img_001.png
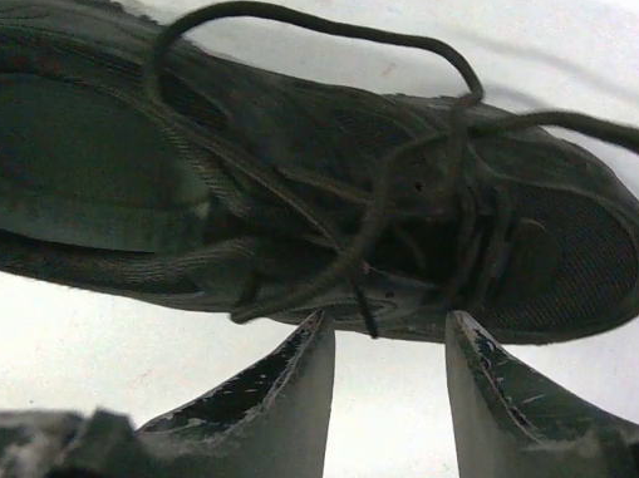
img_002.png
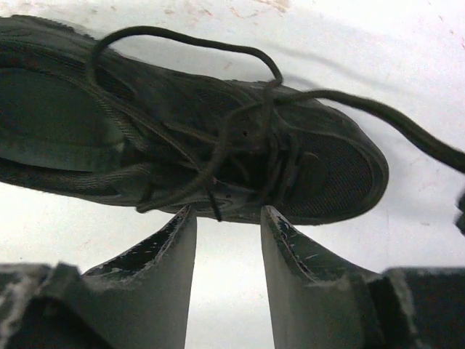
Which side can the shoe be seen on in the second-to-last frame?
left
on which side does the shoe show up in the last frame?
left
